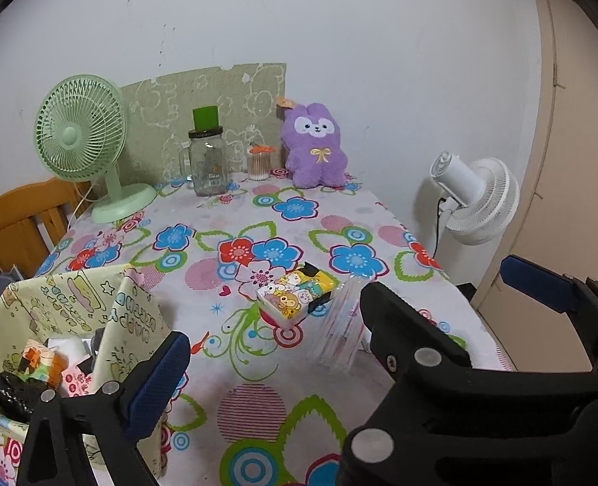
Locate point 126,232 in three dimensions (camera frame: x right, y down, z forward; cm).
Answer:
(-32.3, -2.5, 40.3)

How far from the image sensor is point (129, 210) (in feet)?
1.503

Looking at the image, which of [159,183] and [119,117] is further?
[159,183]

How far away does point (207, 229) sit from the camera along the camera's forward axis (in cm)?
40.3

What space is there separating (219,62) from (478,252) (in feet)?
4.326

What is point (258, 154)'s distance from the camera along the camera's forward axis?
546mm

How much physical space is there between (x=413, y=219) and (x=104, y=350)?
3.026 ft

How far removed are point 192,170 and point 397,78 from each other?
0.585 meters

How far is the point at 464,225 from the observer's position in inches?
24.21

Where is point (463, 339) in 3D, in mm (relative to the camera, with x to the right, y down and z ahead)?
(187, 104, 230)

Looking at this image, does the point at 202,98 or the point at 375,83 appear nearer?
the point at 202,98

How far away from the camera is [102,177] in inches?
21.34

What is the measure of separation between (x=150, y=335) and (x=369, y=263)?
27.6cm

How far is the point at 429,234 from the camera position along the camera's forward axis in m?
0.909

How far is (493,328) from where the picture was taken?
1.045 metres

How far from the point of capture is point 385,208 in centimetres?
47.9

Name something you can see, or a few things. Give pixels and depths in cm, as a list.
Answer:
- fabric bin (72, 303): 17.1 cm

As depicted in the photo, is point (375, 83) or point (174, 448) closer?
point (174, 448)
